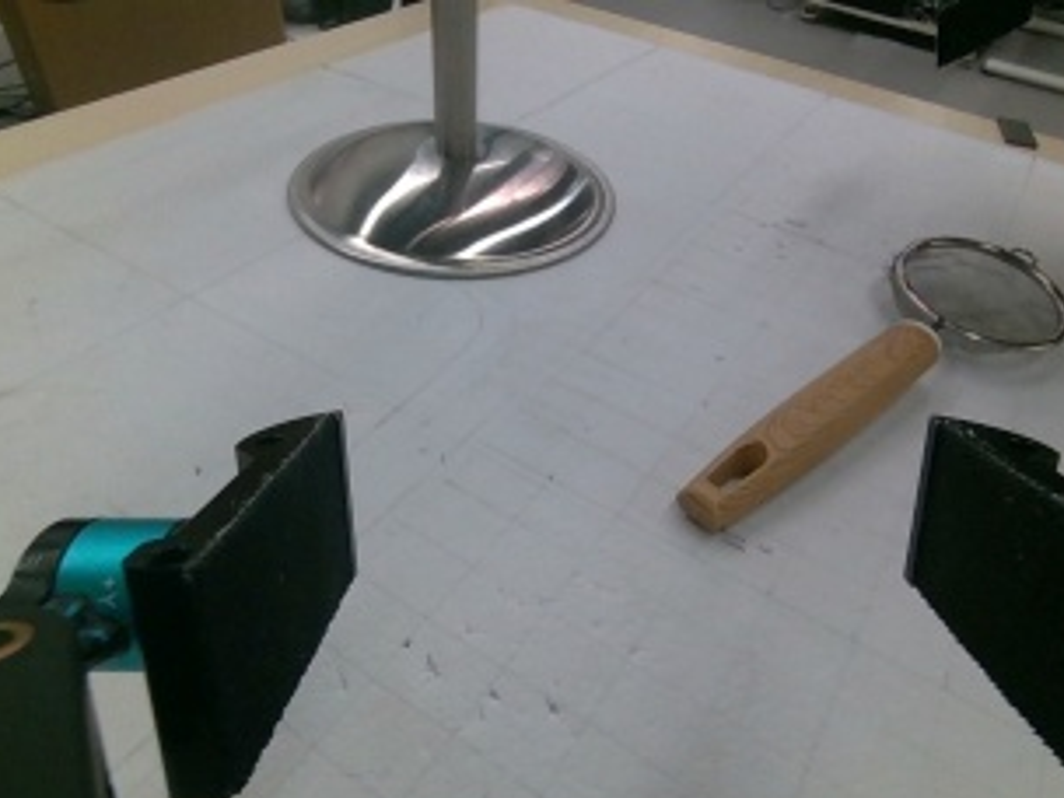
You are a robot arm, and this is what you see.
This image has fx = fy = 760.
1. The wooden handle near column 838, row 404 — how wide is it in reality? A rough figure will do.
approx. 2 cm
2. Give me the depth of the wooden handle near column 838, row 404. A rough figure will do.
approx. 24 cm
